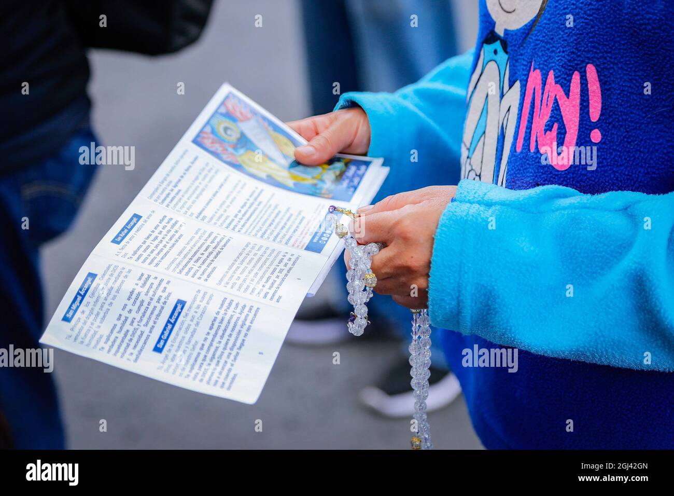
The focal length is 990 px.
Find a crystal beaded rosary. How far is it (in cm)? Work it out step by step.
Position in the image: (361, 320)
Edge pixels: (332, 205), (431, 446)
Size in the image = √((431 - 332)² + (446 - 205)²) = 261 px
Physical size ≈ 25.0 cm
Distance from the camera = focal length × physical size / size in the image = 990 × 25.0 / 261 = 94.8 cm
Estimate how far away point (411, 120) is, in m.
1.076
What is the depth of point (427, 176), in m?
1.116
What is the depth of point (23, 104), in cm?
127.6
